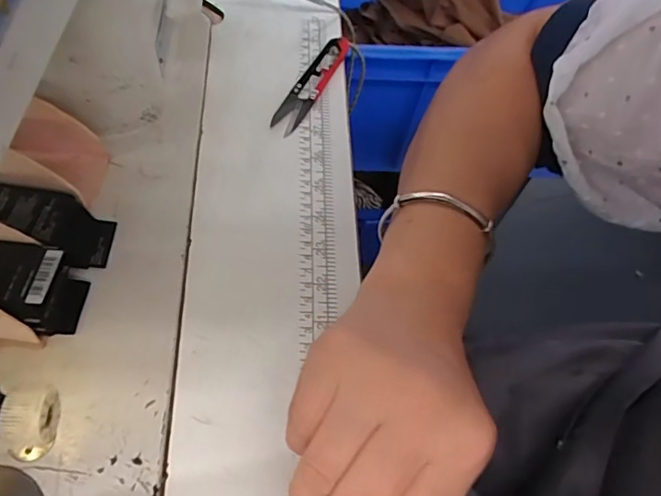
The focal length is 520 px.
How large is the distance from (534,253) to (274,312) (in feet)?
0.909

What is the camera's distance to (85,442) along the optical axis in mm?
269

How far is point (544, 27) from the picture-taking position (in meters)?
0.327

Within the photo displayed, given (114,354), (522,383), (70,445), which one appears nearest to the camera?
(70,445)

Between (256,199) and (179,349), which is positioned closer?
(179,349)

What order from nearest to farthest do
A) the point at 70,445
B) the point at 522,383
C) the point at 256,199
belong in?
the point at 70,445 < the point at 256,199 < the point at 522,383

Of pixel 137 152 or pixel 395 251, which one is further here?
pixel 137 152

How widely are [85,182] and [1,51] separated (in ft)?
0.608

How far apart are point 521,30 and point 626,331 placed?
12.75 inches

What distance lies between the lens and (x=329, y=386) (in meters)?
0.207

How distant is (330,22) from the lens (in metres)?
0.451

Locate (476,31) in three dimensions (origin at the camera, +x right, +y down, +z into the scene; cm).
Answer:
(16.4, -24.6, 61.7)

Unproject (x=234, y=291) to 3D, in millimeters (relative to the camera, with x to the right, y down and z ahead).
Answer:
(-60, 27, 322)

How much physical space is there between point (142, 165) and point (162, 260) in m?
0.081

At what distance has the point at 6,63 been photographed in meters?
0.172

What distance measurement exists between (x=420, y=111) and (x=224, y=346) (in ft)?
1.397

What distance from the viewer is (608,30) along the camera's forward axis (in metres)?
0.287

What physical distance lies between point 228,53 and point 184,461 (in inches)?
12.40

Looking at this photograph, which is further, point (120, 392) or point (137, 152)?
point (137, 152)

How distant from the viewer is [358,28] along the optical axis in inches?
28.69

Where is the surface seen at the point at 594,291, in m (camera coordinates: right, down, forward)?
(0.242, 0.040, 0.514)

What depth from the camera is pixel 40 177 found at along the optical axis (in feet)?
0.998

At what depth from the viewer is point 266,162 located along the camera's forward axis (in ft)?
1.243
